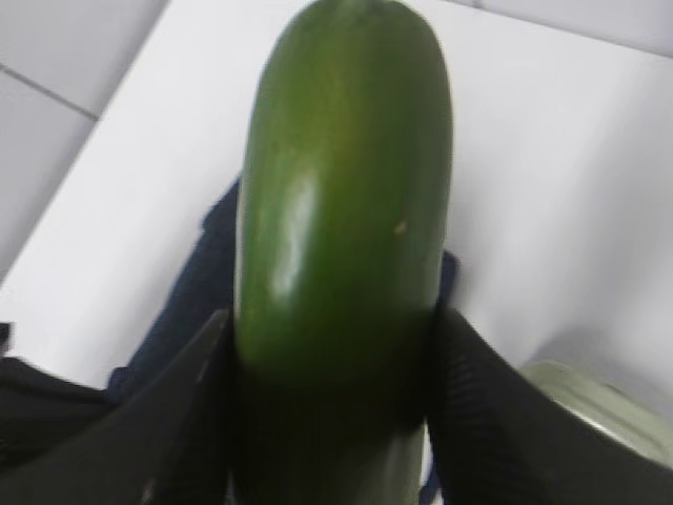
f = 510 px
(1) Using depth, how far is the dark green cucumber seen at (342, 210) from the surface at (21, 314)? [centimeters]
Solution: 70.7 centimetres
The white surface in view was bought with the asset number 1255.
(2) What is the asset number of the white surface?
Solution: Asset number 1255
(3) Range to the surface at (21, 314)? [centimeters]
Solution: 65.8 centimetres
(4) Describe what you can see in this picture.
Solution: A long, shiny green object that looks like a cucumber or courgette fills the middle of the view, with dark, blurry gripper fingers on either side of its lower end. Behind it is a dark blue item that looks like cloth, lying on a white surface. Part of a pale green object shows at the lower right.
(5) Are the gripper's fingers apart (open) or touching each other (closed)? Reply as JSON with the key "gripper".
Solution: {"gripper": "open"}
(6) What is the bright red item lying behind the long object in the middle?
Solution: The item behind it is dark blue, not bright red, and looks like cloth.
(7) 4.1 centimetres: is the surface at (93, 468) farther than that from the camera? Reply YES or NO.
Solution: YES
